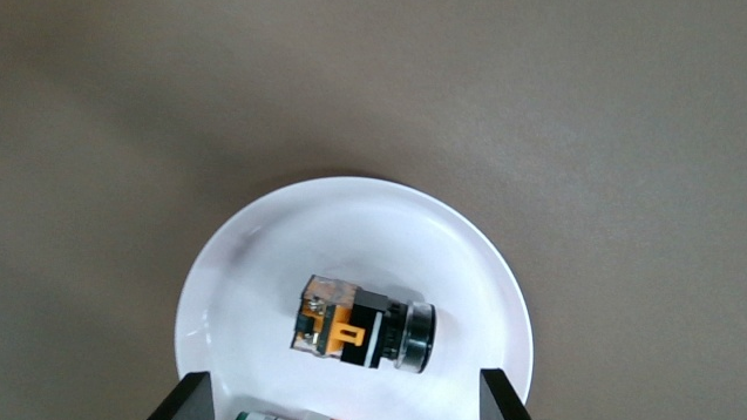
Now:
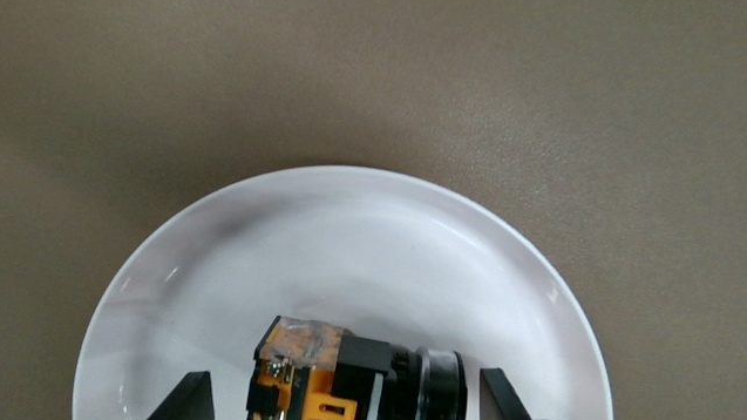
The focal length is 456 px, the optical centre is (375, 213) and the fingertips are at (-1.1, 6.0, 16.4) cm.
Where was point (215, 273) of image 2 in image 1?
[271, 244]
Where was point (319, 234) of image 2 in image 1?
[344, 221]
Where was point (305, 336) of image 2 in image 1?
[331, 288]
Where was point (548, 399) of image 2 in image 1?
[491, 340]
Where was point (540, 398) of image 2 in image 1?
[484, 337]
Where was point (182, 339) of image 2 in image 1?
[245, 287]
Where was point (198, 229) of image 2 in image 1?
[262, 215]
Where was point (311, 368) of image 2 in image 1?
[336, 306]
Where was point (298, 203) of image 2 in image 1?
[331, 199]
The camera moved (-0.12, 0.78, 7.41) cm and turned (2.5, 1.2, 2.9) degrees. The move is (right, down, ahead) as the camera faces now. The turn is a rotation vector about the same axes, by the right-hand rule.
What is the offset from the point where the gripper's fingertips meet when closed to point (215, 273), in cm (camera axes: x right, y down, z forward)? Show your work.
Match in image 1: (271, 244)
Lens distortion: small
With the camera's turn undone = (271, 244) rotated by (-2.5, -1.2, -2.9) degrees = (263, 270)
Shift in x = 263 - 215 = 48 px
Pixels from centre = 263 - 375 = -112 px
Depth = (focal length * move right - pixels from centre * move ahead) / shift = (456 * (-0.12) - (-112) * 7.41) / 48 = (-54.72 - (-829.92)) / 48 = 775.2 / 48 = 16.2 cm
Right of the camera = (x - centre x) * depth / focal length = (215 - 375) * 16.2 / 456 = -5.7 cm
Down from the camera = (y - centre y) * depth / focal length = (273 - 213) * 16.2 / 456 = 2.1 cm
Offset = (right, down, depth) - fingertips = (-5.7, 2.1, 16.2) - (-1.1, 6.0, 16.4) = (-4.6, -3.9, -0.2) cm
Is that point where the fingertips would close? no
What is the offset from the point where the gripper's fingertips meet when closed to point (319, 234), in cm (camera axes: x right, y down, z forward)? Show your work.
Match in image 1: (344, 221)
Lens distortion: small
With the camera's turn undone = (344, 221) rotated by (-2.5, -1.2, -2.9) degrees = (335, 243)
Shift in x = 335 - 319 = 16 px
Pixels from centre = 335 - 375 = -40 px
Depth = (focal length * move right - pixels from centre * move ahead) / shift = (456 * (-0.12) - (-40) * 7.41) / 16 = (-54.72 - (-296.4)) / 16 = 241.68 / 16 = 15.1 cm
Right of the camera = (x - centre x) * depth / focal length = (319 - 375) * 15.1 / 456 = -1.9 cm
Down from the camera = (y - centre y) * depth / focal length = (234 - 213) * 15.1 / 456 = 0.7 cm
Offset = (right, down, depth) - fingertips = (-1.9, 0.7, 15.1) - (-1.1, 6.0, 16.4) = (-0.8, -5.3, -1.3) cm
Is that point where the fingertips would close? no
